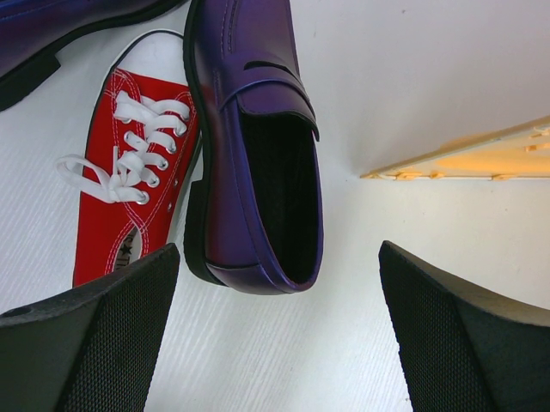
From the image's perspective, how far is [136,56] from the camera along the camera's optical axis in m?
0.267

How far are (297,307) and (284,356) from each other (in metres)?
0.048

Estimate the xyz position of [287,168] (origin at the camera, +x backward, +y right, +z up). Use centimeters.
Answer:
(-28.4, 0.6, 3.3)

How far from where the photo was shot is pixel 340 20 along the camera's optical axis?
357 mm

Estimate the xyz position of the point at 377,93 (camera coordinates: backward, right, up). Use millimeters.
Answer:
(-362, 106, 123)

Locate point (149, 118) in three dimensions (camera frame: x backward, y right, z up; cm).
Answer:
(-25.9, -10.0, 6.8)

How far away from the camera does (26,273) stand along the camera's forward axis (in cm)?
27.4

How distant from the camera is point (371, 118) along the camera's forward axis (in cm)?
35.9

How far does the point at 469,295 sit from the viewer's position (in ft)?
0.285

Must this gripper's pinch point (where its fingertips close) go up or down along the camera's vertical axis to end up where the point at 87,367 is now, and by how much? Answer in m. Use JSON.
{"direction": "down", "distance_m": 0.020}

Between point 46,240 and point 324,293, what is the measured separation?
25.3 centimetres

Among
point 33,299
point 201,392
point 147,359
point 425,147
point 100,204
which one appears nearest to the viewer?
point 147,359

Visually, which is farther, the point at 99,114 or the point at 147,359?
the point at 99,114

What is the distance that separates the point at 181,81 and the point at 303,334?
0.835 feet

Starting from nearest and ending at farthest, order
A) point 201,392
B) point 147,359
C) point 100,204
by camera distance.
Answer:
point 147,359
point 100,204
point 201,392

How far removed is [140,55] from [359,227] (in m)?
0.254

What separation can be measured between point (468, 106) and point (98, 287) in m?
0.426

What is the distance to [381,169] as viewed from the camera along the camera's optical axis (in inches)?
13.75

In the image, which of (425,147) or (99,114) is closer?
(99,114)

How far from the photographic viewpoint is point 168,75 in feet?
0.882

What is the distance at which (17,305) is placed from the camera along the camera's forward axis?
0.272m

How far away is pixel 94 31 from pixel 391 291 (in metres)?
0.310

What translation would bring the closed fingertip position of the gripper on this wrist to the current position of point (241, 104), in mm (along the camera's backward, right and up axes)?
(-65, -23, 84)

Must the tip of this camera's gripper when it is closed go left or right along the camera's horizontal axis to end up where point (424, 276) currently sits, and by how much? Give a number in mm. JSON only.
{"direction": "right", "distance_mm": 46}

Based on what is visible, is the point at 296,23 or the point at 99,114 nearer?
the point at 99,114

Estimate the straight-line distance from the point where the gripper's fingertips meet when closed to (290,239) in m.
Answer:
0.120

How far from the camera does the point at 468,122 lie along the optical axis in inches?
15.32
